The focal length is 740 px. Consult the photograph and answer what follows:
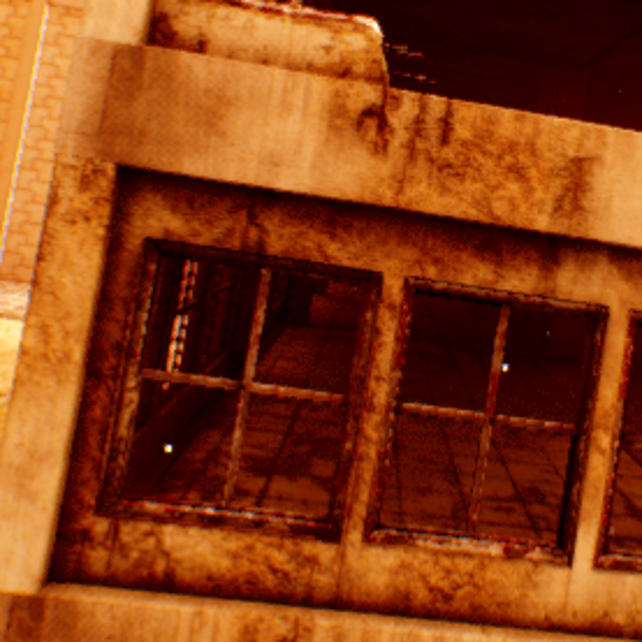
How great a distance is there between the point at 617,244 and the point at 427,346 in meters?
9.84

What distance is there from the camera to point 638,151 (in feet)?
13.2

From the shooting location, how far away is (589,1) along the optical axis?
9069 mm

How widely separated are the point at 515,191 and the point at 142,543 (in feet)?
9.48

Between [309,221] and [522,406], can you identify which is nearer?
[309,221]

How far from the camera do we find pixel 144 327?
4605 mm

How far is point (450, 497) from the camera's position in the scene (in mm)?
6734

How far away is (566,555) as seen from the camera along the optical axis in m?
4.61

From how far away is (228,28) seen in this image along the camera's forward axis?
425 centimetres

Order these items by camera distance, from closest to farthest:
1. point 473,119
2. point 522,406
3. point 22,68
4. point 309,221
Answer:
1. point 473,119
2. point 309,221
3. point 522,406
4. point 22,68

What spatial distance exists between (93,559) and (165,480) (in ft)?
5.72

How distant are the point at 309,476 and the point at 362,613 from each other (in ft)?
7.46

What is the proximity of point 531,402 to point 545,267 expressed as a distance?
6646mm

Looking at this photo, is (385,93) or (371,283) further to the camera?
(371,283)

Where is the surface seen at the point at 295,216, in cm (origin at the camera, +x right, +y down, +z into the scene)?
(-13, -62, 438)

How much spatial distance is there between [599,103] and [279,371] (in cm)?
1044

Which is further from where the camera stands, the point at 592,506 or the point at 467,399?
the point at 467,399

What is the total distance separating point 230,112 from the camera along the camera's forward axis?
13.8 ft

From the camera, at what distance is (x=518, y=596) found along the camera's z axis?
15.1ft

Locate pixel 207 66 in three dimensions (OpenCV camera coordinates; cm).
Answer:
(-62, -144, 417)

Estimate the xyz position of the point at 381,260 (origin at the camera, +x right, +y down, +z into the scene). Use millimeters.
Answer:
(372, -368, 4379)

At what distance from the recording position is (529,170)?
4.11 meters

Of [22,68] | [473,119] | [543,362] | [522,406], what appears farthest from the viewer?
[22,68]
